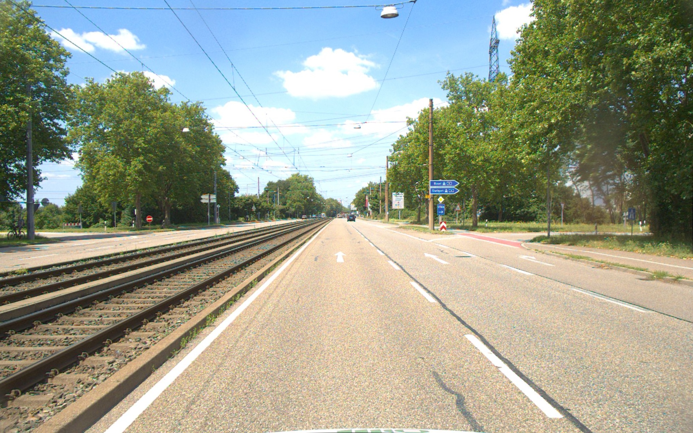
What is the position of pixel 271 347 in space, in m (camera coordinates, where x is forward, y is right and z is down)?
(6.66, -0.92, 1.47)

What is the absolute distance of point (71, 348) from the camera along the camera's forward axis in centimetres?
685

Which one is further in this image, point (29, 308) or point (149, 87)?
point (149, 87)

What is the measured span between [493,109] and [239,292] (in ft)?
155

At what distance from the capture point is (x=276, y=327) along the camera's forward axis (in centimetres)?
785

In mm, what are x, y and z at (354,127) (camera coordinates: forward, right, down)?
(46576, 211, -6510)

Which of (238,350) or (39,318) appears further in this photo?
(39,318)

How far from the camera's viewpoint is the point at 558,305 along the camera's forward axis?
10.3m

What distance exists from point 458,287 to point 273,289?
13.1ft

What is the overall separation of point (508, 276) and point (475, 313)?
6.02m

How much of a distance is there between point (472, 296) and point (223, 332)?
5.51m

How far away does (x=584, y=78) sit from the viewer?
24.9 m

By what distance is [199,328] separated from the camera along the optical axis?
7.30m

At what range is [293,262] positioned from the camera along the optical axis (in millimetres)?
18105

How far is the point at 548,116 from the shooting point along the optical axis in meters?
26.9

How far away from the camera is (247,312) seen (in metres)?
8.98

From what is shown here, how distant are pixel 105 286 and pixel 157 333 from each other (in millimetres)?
5482

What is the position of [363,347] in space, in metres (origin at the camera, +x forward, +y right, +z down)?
(6.72, 0.13, 1.48)

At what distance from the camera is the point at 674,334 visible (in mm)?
7786

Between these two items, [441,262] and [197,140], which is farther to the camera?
[197,140]

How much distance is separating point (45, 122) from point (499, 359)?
51.4 meters

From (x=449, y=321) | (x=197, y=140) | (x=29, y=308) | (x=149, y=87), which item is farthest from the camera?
(x=197, y=140)

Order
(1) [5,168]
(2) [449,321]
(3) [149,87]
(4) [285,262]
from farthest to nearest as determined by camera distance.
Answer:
1. (3) [149,87]
2. (1) [5,168]
3. (4) [285,262]
4. (2) [449,321]
